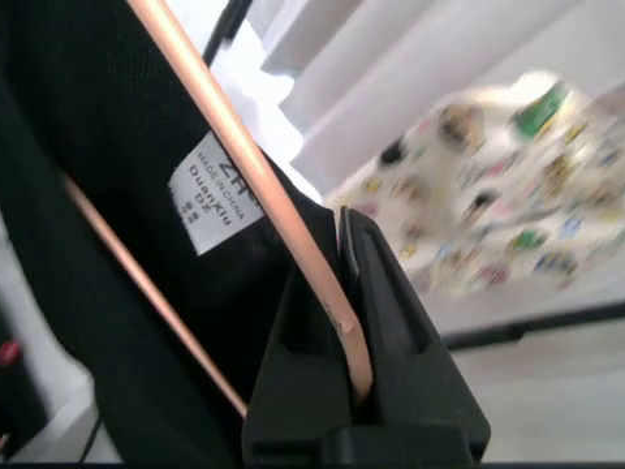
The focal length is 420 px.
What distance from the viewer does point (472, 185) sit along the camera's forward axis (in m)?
0.44

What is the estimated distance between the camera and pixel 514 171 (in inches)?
16.74

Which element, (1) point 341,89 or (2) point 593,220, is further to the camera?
(1) point 341,89

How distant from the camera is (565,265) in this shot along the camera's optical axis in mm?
609

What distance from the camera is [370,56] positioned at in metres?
1.08

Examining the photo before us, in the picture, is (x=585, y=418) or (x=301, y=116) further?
(x=301, y=116)

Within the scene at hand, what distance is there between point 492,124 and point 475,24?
611 mm

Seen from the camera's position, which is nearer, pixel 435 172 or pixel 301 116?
pixel 435 172

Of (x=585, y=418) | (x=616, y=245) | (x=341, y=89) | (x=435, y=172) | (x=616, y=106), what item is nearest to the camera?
(x=435, y=172)

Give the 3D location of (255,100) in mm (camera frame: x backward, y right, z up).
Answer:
(-1394, -188, 445)

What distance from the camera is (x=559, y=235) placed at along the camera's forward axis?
54.5 centimetres

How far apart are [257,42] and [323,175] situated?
496 millimetres

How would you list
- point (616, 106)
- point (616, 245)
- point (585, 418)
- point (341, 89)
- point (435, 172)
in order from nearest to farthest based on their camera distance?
1. point (435, 172)
2. point (616, 245)
3. point (616, 106)
4. point (585, 418)
5. point (341, 89)

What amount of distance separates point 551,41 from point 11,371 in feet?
3.59

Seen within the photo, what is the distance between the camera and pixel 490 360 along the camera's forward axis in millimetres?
1043

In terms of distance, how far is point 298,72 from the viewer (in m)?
1.32

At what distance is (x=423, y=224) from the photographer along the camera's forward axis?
57.2 cm

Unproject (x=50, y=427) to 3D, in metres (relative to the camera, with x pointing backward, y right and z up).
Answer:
(-0.656, -0.422, -0.311)

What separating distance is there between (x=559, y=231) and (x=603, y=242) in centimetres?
6.7

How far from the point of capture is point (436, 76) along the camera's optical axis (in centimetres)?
95.7

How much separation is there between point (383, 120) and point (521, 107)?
2.497 ft

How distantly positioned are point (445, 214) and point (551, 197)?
0.11m

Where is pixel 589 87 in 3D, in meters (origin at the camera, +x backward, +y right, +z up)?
(-0.742, 0.488, 0.258)
